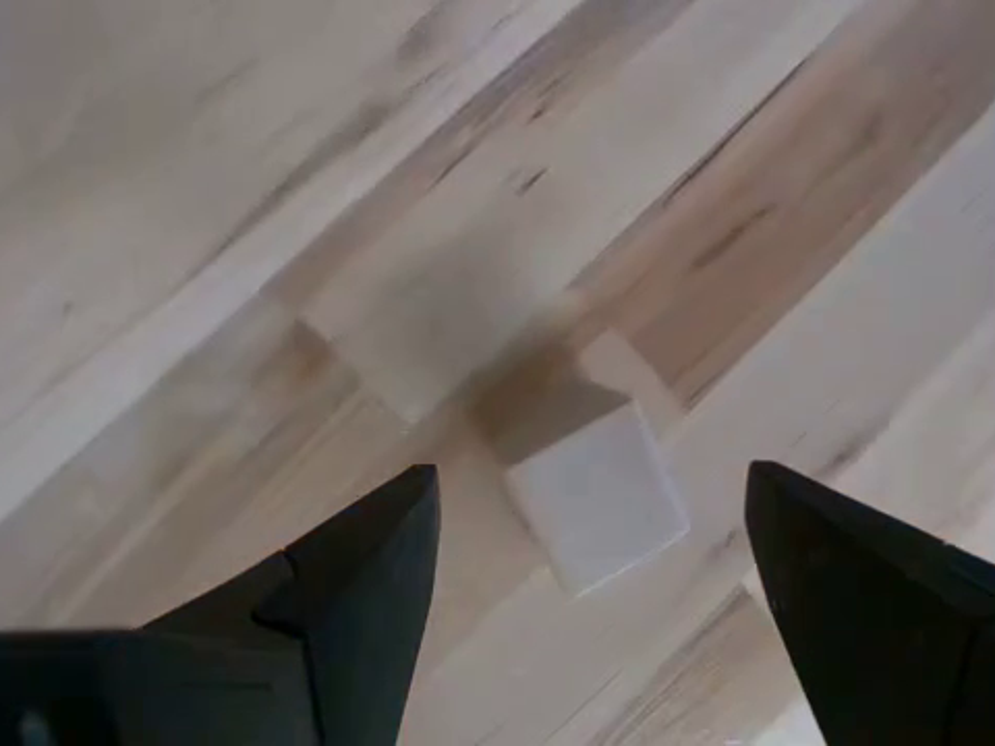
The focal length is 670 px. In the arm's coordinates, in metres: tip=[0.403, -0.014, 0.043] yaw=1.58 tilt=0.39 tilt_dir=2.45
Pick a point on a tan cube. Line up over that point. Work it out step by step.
Tan cube: at (600, 494)
Going straight down, the gripper lands at: (563, 463)
Gap right in the picture ≈ 0.007 m
Gap up in the picture ≈ -0.006 m
Picture right, in the arm's axes = (cos(yaw), sin(yaw)) = (cos(1.58), sin(1.58)) = (-0.009, 1.000)
Picture up, in the arm's axes = (-sin(yaw), cos(yaw)) = (-1.000, -0.009)
Move = gap right × picture right + gap up × picture up = 0.007 × (-0.009, 1.000) + (-0.006) × (-1.000, -0.009) = (0.006, 0.007) m
New position = tip + move = (0.403, -0.014) + (0.006, 0.007) = (0.409, -0.007) m
Length of the move = √(0.006² + 0.007²) = 0.009 m
Lined up before moving (within 0.02 m)? 0.009 < 0.02, so yes
